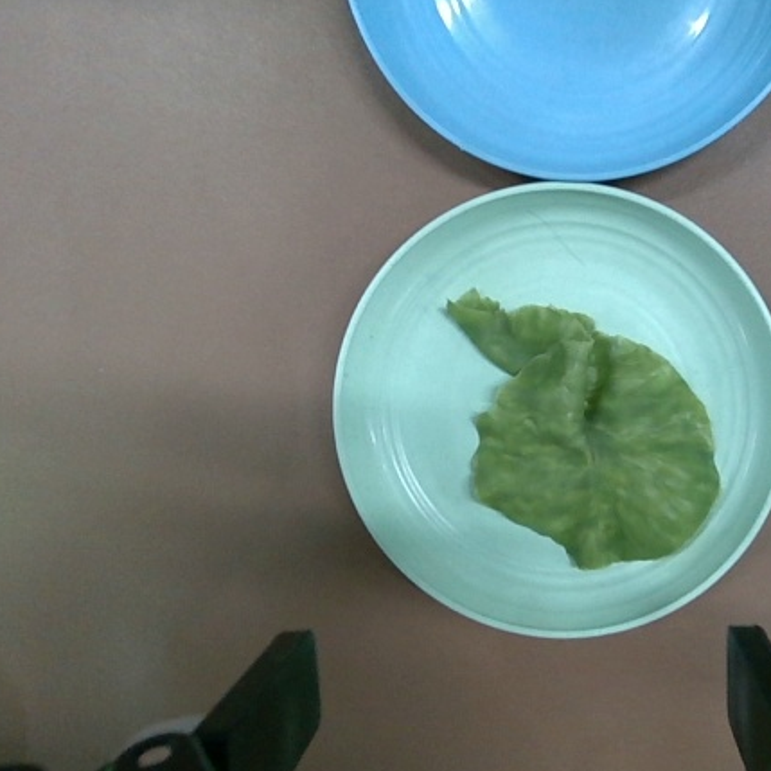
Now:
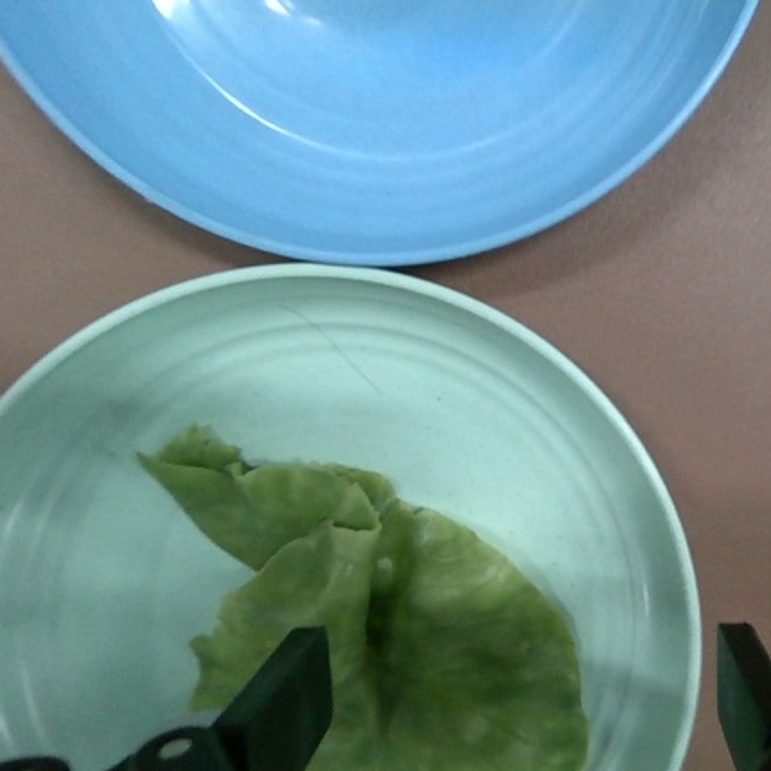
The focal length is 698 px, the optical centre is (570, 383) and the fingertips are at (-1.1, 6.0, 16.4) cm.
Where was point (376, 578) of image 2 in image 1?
[587, 378]
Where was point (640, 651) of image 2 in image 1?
[752, 425]
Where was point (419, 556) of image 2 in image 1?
[614, 363]
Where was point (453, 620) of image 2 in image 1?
[636, 400]
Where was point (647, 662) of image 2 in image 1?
[757, 432]
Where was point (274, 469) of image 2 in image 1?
[529, 308]
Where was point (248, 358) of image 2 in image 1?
[505, 246]
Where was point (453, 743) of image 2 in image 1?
[639, 474]
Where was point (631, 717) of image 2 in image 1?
[747, 464]
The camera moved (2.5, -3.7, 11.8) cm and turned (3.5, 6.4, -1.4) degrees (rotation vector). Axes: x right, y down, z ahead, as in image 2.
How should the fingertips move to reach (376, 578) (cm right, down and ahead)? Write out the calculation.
Same point in image 1: (587, 378)
Lens distortion: small
Corrected for the turn = (587, 378) rotated by (-3.5, -6.4, 1.4) degrees = (508, 420)
Parallax in y = 420 - 578 = -158 px
Pixels from centre = 420 - 383 = 37 px
Depth = (focal length · move down - pixels from centre · move ahead) / parallax = (698 · (-3.7) - 37 · 11.8) / (-158) = (-2582.6 - 436.6) / (-158) = -3019.2 / (-158) = 19.1 cm
Right of the camera = (x - centre x) · depth / focal length = (376 - 570) · 19.1 / 698 = -5.3 cm
Down from the camera = (y - centre y) · depth / focal length = (578 - 383) · 19.1 / 698 = 5.3 cm
Offset = (right, down, depth) - fingertips = (-5.3, 5.3, 19.1) - (-1.1, 6.0, 16.4) = (-4.2, -0.7, 2.7) cm
Between the fingers? no
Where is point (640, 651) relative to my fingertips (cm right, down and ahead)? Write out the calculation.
Same point in image 1: (752, 425)
Lens distortion: small
Corrected for the turn = (752, 425) rotated by (-3.5, -6.4, 1.4) degrees = (670, 470)
Parallax in y = 470 - 651 = -181 px
Pixels from centre = 470 - 383 = 87 px
Depth = (focal length · move down - pixels from centre · move ahead) / parallax = (698 · (-3.7) - 87 · 11.8) / (-181) = (-2582.6 - 1026.6) / (-181) = -3609.2 / (-181) = 19.9 cm
Right of the camera = (x - centre x) · depth / focal length = (640 - 570) · 19.9 / 698 = 2.0 cm
Down from the camera = (y - centre y) · depth / focal length = (651 - 383) · 19.9 / 698 = 7.6 cm
Offset = (right, down, depth) - fingertips = (2.0, 7.6, 19.9) - (-1.1, 6.0, 16.4) = (3.1, 1.6, 3.5) cm
Between the fingers? no
